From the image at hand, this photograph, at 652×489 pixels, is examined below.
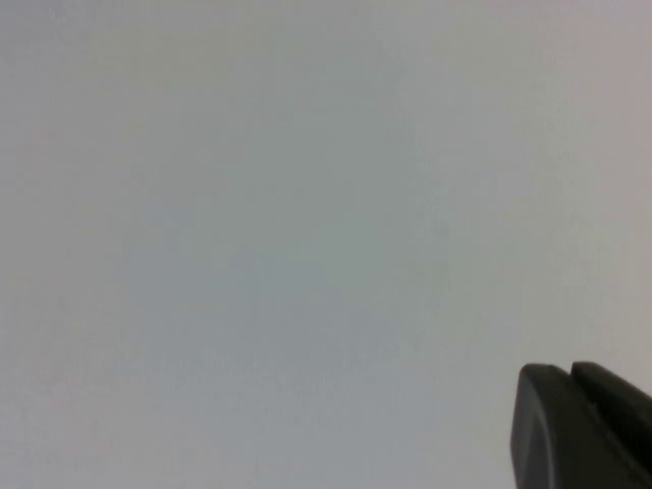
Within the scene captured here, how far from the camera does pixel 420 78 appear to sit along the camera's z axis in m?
0.404

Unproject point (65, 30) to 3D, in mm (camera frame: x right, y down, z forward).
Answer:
(-169, -142, 403)

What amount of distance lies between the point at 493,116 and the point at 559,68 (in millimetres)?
53

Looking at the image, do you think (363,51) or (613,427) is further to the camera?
(363,51)

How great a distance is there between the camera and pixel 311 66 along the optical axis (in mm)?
404

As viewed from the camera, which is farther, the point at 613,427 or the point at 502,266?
the point at 502,266

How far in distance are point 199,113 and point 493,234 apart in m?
0.206

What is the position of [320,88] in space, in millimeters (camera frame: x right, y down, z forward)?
(-5, -106, 404)

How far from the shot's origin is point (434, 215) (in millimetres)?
401

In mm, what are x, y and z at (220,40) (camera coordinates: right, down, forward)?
(-70, -136, 403)

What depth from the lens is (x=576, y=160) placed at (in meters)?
0.403

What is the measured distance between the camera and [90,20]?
1.322 feet

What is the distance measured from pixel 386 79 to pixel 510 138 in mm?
89

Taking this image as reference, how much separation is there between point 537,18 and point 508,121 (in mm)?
69

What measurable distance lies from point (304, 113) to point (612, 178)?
8.01 inches

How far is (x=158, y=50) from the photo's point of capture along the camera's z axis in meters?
0.403

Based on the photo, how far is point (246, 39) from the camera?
0.403 metres

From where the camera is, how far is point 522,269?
15.74 inches

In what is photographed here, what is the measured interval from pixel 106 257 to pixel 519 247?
0.869 ft

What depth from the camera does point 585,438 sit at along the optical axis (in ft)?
0.279
